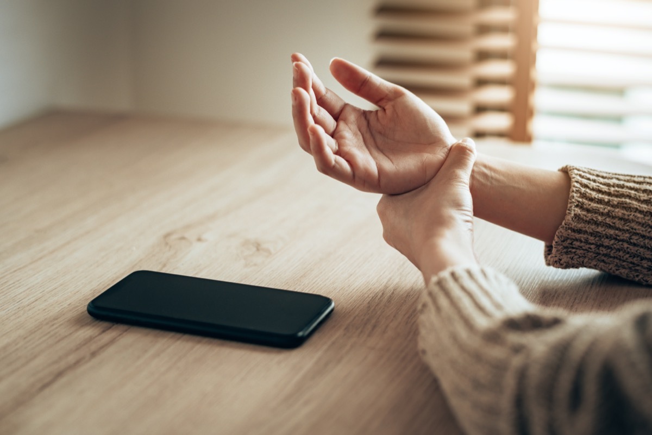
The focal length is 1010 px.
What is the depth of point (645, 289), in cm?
67.3
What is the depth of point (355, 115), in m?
0.714
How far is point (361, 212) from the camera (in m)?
0.796
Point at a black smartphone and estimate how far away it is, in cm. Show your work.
Position in the image: (212, 307)
Opposite edges: (95, 297), (324, 319)
Size in pixels = sqrt((324 - 95)**2 + (319 - 297)**2) = 230 px
Physical size ~ 14.0 cm
Distance = focal length * physical size / size in pixels = 1010 * 14.0 / 230 = 61.5 cm
